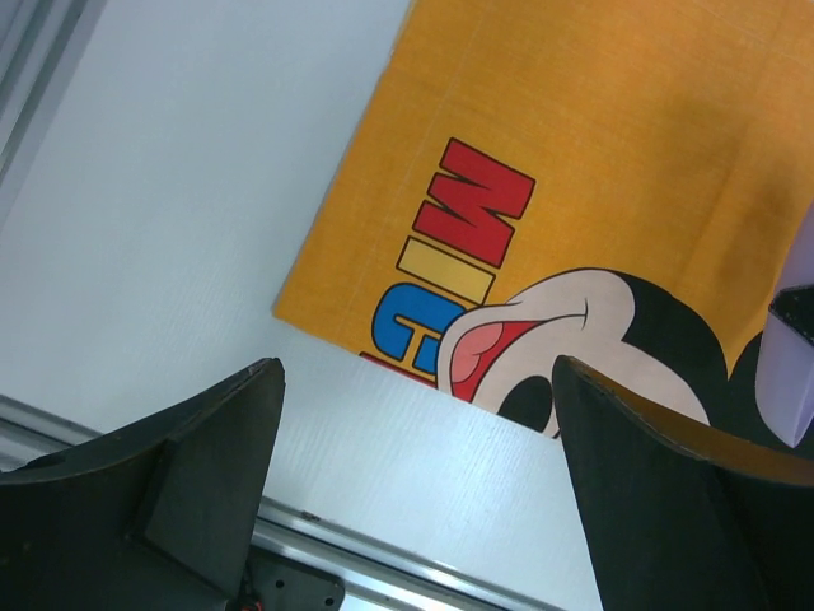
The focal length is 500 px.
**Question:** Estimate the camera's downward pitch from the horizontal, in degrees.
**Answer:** 82

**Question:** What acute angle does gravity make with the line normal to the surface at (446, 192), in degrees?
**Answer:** 0

